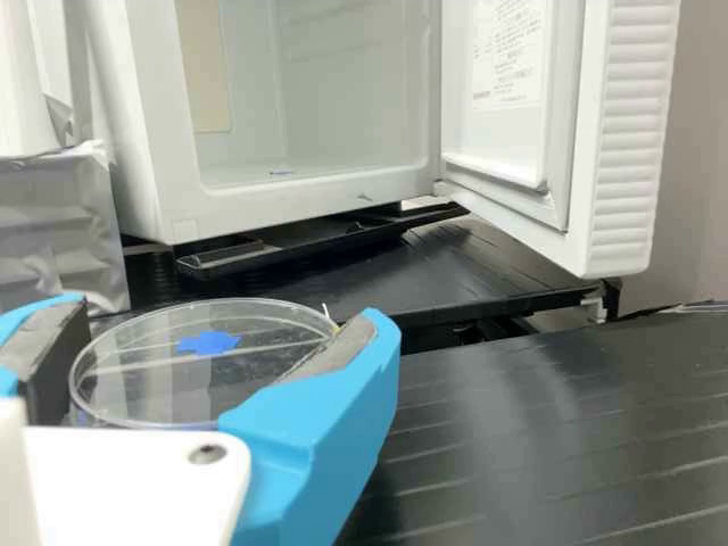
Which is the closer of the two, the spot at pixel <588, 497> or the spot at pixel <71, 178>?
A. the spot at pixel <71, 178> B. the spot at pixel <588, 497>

B. the spot at pixel <588, 497>

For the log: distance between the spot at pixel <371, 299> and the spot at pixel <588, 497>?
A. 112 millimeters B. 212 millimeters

B. 212 millimeters

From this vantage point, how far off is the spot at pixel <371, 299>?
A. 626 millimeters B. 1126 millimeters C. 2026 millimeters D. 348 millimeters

D. 348 millimeters

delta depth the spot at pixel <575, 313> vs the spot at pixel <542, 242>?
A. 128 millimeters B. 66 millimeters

B. 66 millimeters

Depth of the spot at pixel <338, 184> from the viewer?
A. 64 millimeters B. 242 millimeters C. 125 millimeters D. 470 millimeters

D. 470 millimeters

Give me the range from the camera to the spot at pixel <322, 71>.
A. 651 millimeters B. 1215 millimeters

A. 651 millimeters

